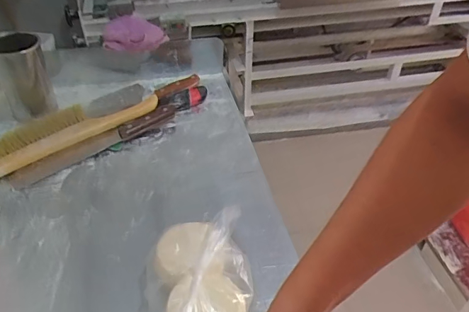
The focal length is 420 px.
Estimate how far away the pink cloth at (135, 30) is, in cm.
88.6
